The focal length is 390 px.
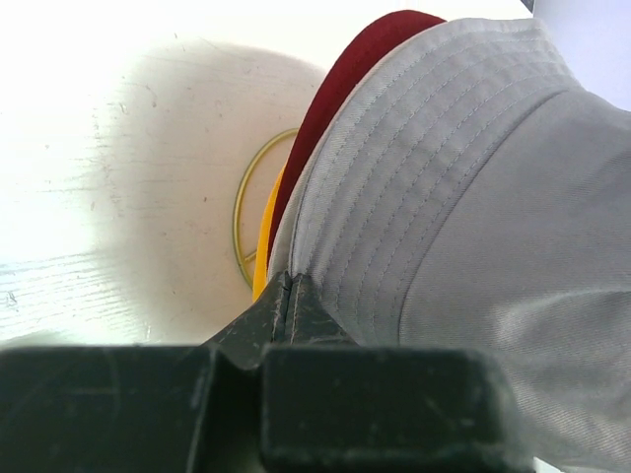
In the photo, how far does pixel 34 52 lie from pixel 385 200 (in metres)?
0.170

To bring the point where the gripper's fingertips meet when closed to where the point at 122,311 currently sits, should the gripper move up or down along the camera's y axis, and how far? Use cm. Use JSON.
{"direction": "down", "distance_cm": 2.4}

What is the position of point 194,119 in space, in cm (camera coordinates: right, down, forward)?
(-6.9, -7.3, 23.4)

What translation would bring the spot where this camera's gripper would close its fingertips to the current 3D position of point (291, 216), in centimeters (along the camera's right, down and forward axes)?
(-0.1, -2.6, -0.2)

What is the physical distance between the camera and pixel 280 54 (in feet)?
0.898

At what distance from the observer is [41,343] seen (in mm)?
192

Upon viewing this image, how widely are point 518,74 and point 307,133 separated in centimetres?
10.9

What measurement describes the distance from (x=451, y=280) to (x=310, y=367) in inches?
5.37

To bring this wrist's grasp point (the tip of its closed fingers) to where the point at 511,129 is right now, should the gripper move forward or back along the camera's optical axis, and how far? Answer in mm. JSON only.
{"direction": "forward", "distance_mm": 23}

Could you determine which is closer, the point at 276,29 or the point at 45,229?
the point at 45,229

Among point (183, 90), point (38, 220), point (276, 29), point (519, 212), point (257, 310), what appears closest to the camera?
point (257, 310)

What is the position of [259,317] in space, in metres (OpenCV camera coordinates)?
(-0.012, 0.020, 0.098)

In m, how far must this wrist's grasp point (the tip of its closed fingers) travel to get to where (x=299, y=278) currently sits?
0.013

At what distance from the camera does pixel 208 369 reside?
0.129ft

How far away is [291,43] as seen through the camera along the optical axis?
0.279 m

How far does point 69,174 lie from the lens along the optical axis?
190 millimetres

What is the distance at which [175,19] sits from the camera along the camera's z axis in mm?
215

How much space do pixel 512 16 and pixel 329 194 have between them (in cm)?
62.5

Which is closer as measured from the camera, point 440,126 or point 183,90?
point 440,126

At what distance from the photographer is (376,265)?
15.8 cm

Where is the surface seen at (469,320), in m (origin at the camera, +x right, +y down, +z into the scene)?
(0.064, 0.032, 0.153)

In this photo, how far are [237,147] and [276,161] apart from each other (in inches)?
1.45

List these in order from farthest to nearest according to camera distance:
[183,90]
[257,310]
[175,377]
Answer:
[183,90], [257,310], [175,377]

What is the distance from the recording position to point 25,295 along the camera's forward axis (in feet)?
0.604

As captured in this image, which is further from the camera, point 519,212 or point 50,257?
point 50,257

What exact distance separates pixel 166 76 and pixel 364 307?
0.555 feet

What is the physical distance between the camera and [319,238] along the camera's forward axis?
151 mm
